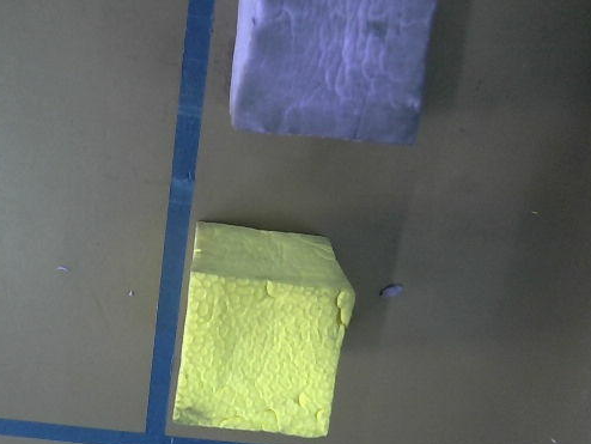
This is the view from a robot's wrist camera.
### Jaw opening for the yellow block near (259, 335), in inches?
2.2

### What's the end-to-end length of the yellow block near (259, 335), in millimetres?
83

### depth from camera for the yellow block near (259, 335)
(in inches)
7.6

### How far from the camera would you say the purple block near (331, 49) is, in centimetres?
16.3

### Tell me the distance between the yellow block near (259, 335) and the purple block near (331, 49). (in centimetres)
9.5

